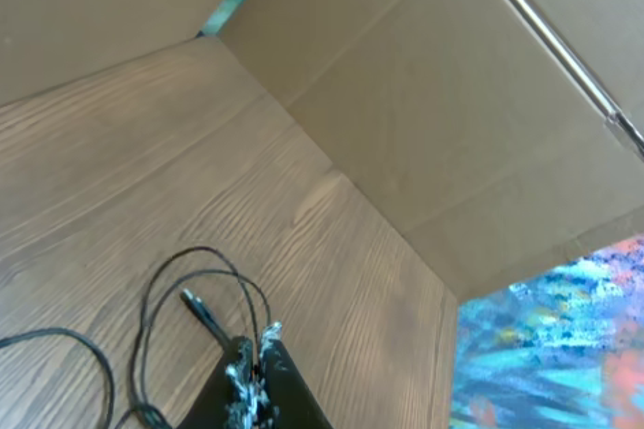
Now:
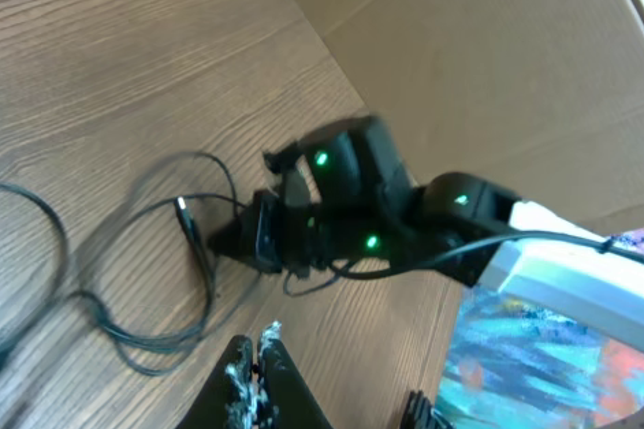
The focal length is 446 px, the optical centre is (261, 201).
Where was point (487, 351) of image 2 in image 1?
[494, 387]
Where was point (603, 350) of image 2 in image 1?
[604, 369]
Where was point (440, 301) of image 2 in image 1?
[436, 343]
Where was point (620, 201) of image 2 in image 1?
[583, 223]
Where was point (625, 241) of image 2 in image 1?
[597, 259]
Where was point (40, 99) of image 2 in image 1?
[28, 206]
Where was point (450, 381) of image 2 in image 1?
[464, 424]
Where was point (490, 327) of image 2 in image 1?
[491, 361]
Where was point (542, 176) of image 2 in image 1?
[508, 210]
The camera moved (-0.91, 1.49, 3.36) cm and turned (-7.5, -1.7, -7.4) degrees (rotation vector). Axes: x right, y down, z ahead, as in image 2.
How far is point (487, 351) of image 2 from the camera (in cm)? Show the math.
Same point in image 1: (494, 387)
Lens distortion: small
Without the rotation = (494, 387) rotated by (7.5, 1.7, 7.4) degrees = (478, 352)
Disparity in x = 478 - 487 = -9 px, too small to triangulate
Depth by eye ≈ 111.5 cm
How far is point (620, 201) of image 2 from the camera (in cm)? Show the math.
Same point in image 1: (583, 223)
Lens distortion: small
Without the rotation = (583, 223) rotated by (7.5, 1.7, 7.4) degrees = (600, 208)
Disparity in x = 600 - 620 = -20 px
Pixels from centre = 600 - 261 = 339 px
Depth = (focal length * move right - pixels from centre * move ahead) / disparity = (446 * (-0.91) - 339 * 3.36) / (-20) = (-405.86 - 1139.04) / (-20) = -1544.9 / (-20) = 77.2 cm
